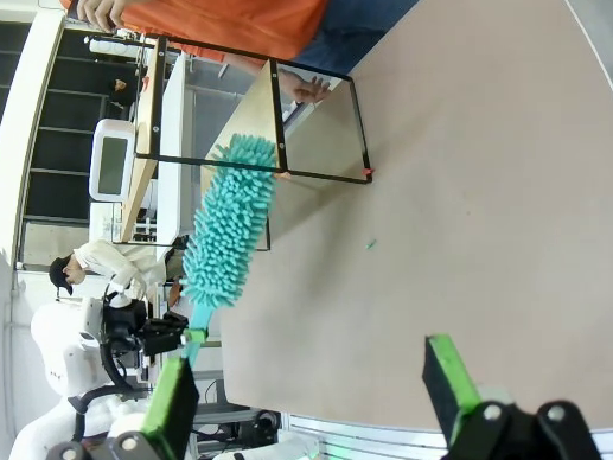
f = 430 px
Which is closer: the spot at (406,32), the spot at (89,396)?
spot at (406,32)
Which one is more in the foreground, the spot at (62,213) or the spot at (230,441)?
spot at (230,441)
Which has the larger distance to the camera, the spot at (155,71) or the spot at (490,326)?
spot at (155,71)
Work out how far the spot at (230,441) is from the spot at (155,71). In mm, please.
2430
What's the as-the-crow-flies distance from the spot at (62,213) to the spot at (599,72) (mm)?
6712
At what distance from the camera does the spot at (599,72) appear (mm)?
330
How far is the spot at (490,326) away from the spot at (406,32) (mm)?
441
